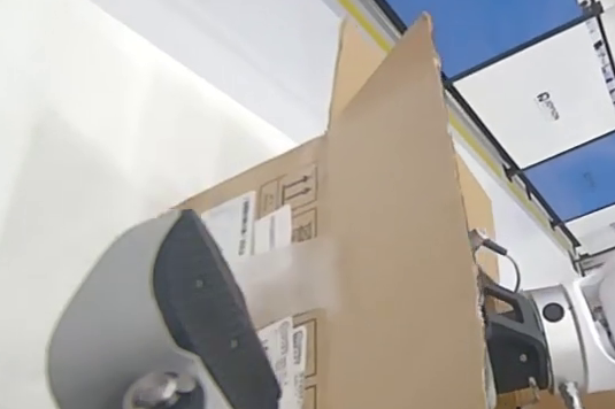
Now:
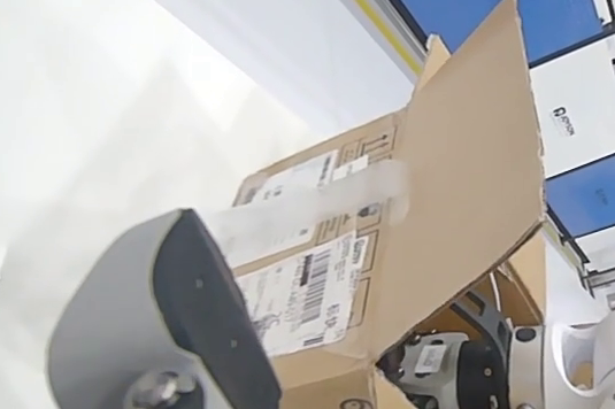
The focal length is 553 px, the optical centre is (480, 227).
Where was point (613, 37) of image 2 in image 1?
[593, 19]
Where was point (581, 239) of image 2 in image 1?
[571, 223]
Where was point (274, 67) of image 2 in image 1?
[251, 64]
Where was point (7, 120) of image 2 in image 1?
out of view
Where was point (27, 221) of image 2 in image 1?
out of view
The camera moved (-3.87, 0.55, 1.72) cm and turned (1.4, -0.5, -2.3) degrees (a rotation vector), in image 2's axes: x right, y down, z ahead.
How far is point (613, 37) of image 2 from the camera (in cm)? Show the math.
Match in image 1: (593, 19)
Lens distortion: small
Corrected for the turn = (593, 19) rotated by (-1.4, 0.5, 2.3) degrees = (605, 39)
Disparity in x = 605 - 613 = -8 px, too small to triangulate
Depth by eye ~ 338.1 cm
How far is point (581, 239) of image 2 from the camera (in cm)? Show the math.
Match in image 1: (571, 223)
Lens distortion: small
Corrected for the turn = (571, 223) rotated by (-1.4, 0.5, 2.3) degrees = (576, 240)
Disparity in x = 576 - 581 = -5 px, too small to triangulate
Depth by eye ~ 570.3 cm
